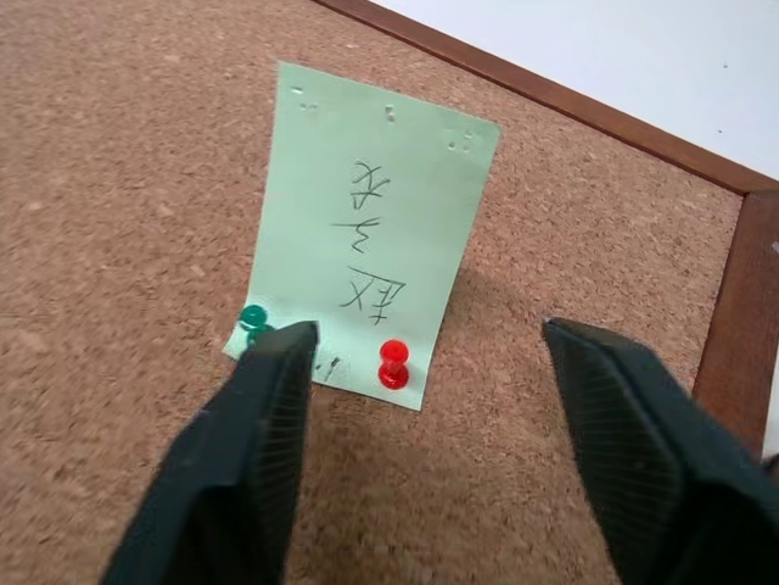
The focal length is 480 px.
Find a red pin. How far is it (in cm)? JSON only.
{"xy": [392, 363], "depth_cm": 11.5}
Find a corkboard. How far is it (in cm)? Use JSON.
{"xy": [123, 183], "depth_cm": 14.6}
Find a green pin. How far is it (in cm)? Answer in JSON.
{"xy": [253, 319], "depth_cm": 11.1}
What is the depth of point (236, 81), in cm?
18.4
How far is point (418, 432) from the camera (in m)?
0.112
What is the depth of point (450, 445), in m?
0.111
